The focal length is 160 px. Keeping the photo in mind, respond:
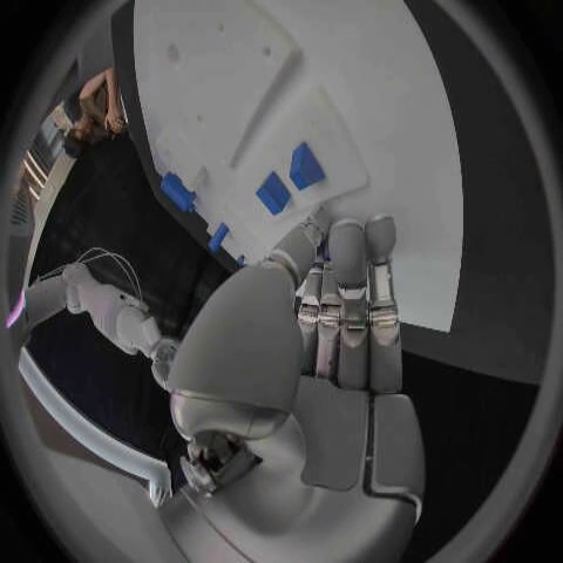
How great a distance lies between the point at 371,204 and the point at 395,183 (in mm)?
23

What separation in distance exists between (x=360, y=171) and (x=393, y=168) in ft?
0.06

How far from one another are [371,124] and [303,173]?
4.3 cm

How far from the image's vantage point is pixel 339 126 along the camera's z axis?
0.213ft

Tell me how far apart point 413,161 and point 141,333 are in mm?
529

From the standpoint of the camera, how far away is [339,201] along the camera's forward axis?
110 mm

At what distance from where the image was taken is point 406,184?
0.232 feet

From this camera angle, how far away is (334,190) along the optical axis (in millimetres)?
97

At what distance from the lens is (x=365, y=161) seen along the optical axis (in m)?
0.08

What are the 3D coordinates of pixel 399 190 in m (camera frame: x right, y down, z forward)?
(0.069, -0.044, 0.076)

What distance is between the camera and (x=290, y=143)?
87mm

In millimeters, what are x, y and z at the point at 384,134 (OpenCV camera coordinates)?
(51, -60, 59)

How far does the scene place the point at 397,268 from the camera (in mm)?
124

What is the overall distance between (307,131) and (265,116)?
3.6 cm

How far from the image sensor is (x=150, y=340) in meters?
0.33

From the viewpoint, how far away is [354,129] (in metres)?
0.07

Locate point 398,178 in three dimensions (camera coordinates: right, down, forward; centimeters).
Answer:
(6.6, -4.8, 7.2)

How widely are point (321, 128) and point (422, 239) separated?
90 mm
